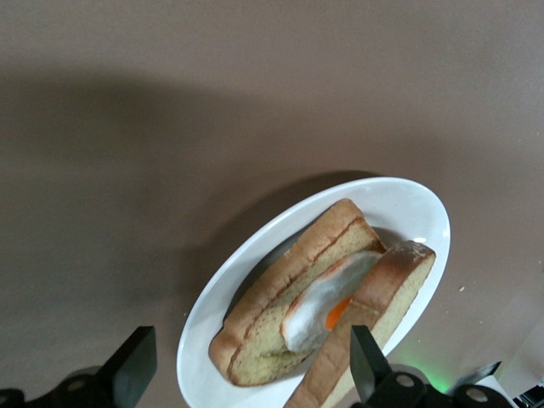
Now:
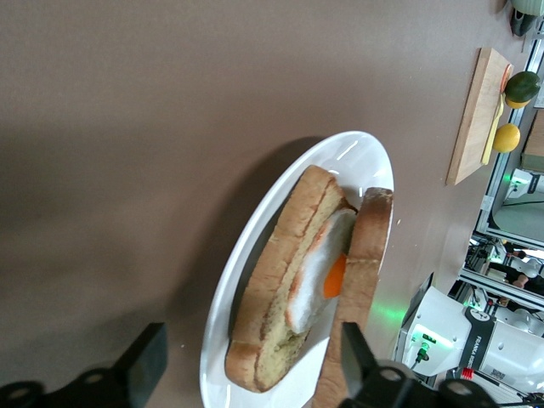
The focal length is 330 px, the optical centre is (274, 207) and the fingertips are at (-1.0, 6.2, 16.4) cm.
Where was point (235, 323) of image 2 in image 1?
[229, 314]
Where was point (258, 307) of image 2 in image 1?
[252, 308]
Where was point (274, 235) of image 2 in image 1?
[290, 251]
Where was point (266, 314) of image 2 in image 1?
[256, 318]
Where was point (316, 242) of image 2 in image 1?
[330, 272]
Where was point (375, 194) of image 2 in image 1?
[406, 248]
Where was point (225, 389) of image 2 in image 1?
[203, 368]
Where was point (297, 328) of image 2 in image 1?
[289, 345]
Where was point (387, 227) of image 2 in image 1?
[403, 285]
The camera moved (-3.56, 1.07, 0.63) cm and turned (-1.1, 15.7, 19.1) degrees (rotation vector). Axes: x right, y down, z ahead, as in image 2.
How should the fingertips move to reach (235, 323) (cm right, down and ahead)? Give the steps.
In image 1: (229, 314)
Lens distortion: small
Without the rotation = (229, 314) rotated by (1.1, -15.7, -19.1) degrees = (173, 338)
Parallax in x = 173 - 235 = -62 px
Pixels from centre = 173 - 274 = -101 px
Depth = (focal length * move right - pixels from centre * move ahead) / parallax = (330 * (-3.56) - (-101) * 0.63) / (-62) = (-1174.8 - (-63.63)) / (-62) = -1111.17 / (-62) = 17.9 cm
Right of the camera = (x - centre x) * depth / focal length = (235 - 274) * 17.9 / 330 = -2.1 cm
Down from the camera = (y - centre y) * depth / focal length = (323 - 207) * 17.9 / 330 = 6.3 cm
Offset = (right, down, depth) - fingertips = (-2.1, 6.3, 17.9) - (-1.0, 6.2, 16.4) = (-1.1, 0.1, 1.5) cm
Between the fingers? maybe
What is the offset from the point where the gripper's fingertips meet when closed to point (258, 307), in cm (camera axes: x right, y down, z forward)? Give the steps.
In image 1: (252, 308)
Lens distortion: small
Without the rotation = (252, 308) rotated by (1.1, -15.7, -19.1) degrees = (195, 322)
Parallax in x = 195 - 258 = -63 px
Pixels from centre = 195 - 274 = -79 px
Depth = (focal length * move right - pixels from centre * move ahead) / parallax = (330 * (-3.56) - (-79) * 0.63) / (-63) = (-1174.8 - (-49.77)) / (-63) = -1125.03 / (-63) = 17.9 cm
Right of the camera = (x - centre x) * depth / focal length = (258 - 274) * 17.9 / 330 = -0.9 cm
Down from the camera = (y - centre y) * depth / focal length = (307 - 207) * 17.9 / 330 = 5.4 cm
Offset = (right, down, depth) - fingertips = (-0.9, 5.4, 17.9) - (-1.0, 6.2, 16.4) = (0.1, -0.8, 1.5) cm
Between the fingers? maybe
